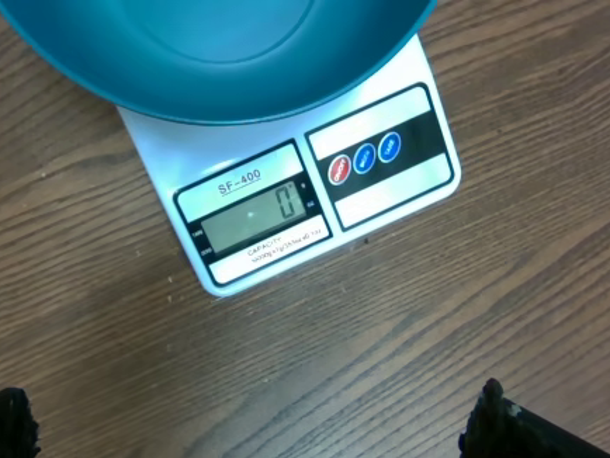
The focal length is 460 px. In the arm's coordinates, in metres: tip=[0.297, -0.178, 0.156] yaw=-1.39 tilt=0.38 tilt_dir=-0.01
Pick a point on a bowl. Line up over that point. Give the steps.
Bowl: at (215, 56)
Where the gripper would land: (235, 295)
Gap right in the image ~ -0.010 m
Gap up in the image ~ 0.114 m
Image right, in the arm's axes = (cos(yaw), sin(yaw)) = (cos(-1.39), sin(-1.39)) = (0.180, -0.984)
Image up, in the arm's axes = (-sin(yaw), cos(yaw)) = (0.984, 0.180)
Move = gap right * image right + gap up * image up = -0.010 * (0.180, -0.984) + 0.114 * (0.984, 0.180) = (0.110, 0.030) m
Target = tip + move = (0.297, -0.178) + (0.110, 0.030) = (0.407, -0.148) m
Distance to move = sqrt(0.110**2 + 0.030**2) = 0.114 m
Lined up already (within 0.02 m)? 0.114 >= 0.02, so no
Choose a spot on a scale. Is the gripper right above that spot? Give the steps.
Scale: at (371, 155)
Where the gripper would land: (235, 295)
Gap right in the image ~ 0.070 m
Gap up in the image ~ 0.074 m
Image right, in the arm's axes = (cos(yaw), sin(yaw)) = (cos(-1.39), sin(-1.39)) = (0.180, -0.984)
Image up, in the arm's axes = (-sin(yaw), cos(yaw)) = (0.984, 0.180)
Move = gap right * image right + gap up * image up = 0.070 * (0.180, -0.984) + 0.074 * (0.984, 0.180) = (0.085, -0.056) m
Target = tip + move = (0.297, -0.178) + (0.085, -0.056) = (0.382, -0.234) m
Distance to move = sqrt(0.085**2 + (-0.056)**2) = 0.102 m
Lined up (within 0.02 m)? 0.102 >= 0.02, so no
